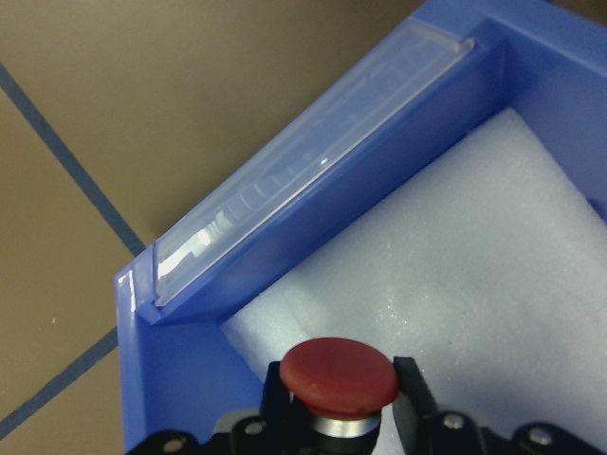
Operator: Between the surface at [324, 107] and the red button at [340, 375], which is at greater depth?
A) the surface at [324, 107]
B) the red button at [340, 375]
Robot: A)
